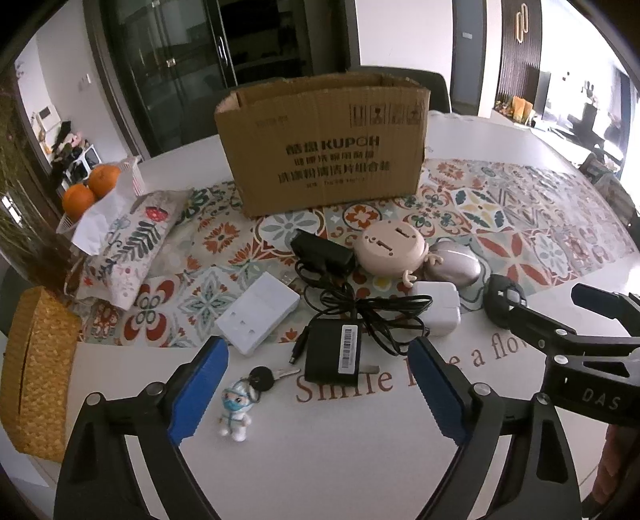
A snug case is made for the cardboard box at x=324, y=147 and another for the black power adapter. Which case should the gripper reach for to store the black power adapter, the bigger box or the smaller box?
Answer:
the smaller box
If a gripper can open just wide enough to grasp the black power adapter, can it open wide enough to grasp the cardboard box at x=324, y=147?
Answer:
no
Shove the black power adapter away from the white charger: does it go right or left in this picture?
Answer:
left
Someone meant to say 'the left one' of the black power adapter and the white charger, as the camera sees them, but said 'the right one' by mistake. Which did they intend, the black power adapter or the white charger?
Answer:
the black power adapter
